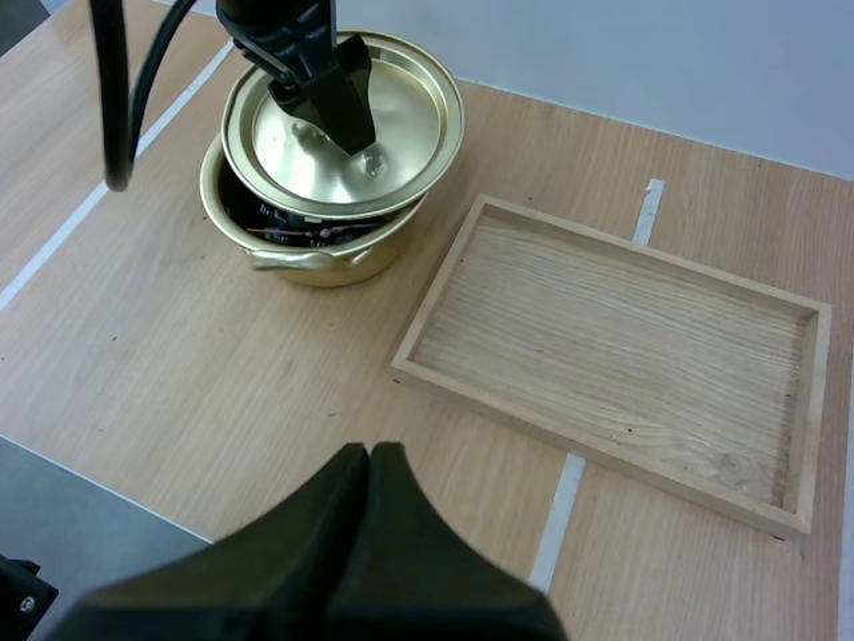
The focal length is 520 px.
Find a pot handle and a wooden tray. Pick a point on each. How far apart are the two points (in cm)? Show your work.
Pot handle: pixel (310, 261), depth ≈ 30.3 cm
Wooden tray: pixel (654, 363), depth ≈ 35.3 cm
Offset in the image plane ≈ 23.2 cm
Depth offset = 35.3 - 30.3 = 5.0 cm
Total distance = √(offset in the image plane² + depth offset²) = √(23.2² + 5.0²) = 23.7 cm
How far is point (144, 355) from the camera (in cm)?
37.6
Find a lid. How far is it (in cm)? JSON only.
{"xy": [280, 154], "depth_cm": 34.2}
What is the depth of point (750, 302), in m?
0.369
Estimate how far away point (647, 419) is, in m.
0.335
